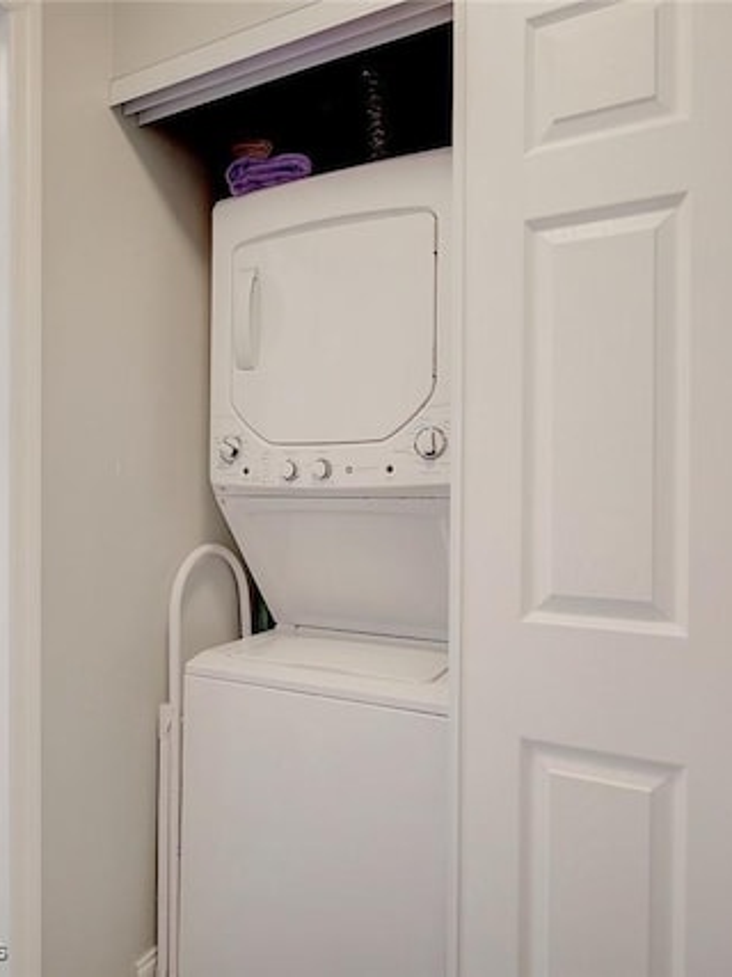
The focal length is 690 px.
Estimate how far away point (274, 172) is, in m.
1.607
